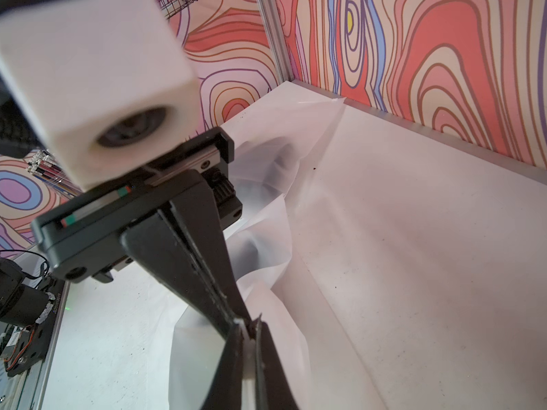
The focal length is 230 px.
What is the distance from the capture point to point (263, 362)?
2.85 inches

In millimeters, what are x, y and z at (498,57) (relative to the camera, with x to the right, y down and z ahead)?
(266, -164, 303)

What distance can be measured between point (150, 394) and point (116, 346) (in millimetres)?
105

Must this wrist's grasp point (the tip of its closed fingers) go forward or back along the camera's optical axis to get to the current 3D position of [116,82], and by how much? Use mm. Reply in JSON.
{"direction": "back", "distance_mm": 52}

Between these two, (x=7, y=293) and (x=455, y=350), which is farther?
(x=7, y=293)

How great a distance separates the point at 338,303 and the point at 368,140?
27.1 centimetres

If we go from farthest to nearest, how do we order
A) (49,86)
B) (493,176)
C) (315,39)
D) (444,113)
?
(315,39) → (444,113) → (493,176) → (49,86)

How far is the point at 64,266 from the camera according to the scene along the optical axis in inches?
3.41

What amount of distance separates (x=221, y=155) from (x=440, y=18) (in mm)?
373

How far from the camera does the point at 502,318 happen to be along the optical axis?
0.742ft

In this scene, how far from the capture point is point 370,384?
0.222m

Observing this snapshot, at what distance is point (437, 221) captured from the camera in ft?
0.973

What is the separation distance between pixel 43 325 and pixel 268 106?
664 millimetres

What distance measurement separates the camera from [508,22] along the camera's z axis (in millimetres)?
281

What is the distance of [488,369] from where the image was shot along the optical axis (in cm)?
20.9

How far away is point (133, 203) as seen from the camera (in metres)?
0.101

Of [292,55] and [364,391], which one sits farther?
[292,55]

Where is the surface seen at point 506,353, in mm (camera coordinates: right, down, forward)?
(192, 115, 212)

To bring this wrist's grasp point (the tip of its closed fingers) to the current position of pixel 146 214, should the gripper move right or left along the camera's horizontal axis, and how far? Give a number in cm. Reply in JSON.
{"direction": "left", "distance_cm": 5.1}

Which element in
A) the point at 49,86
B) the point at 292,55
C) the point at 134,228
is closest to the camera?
the point at 49,86

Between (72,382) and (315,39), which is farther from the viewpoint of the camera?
(315,39)

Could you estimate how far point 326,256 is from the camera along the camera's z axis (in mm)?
313

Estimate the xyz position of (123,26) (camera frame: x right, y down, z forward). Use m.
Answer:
(-0.031, -0.034, 0.044)

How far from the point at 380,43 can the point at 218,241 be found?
46.7cm

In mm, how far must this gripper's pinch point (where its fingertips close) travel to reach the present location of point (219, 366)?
27

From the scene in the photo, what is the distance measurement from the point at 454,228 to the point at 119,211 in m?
0.334

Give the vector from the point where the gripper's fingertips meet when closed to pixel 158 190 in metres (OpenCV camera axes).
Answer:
(-0.047, -0.057, 0.011)
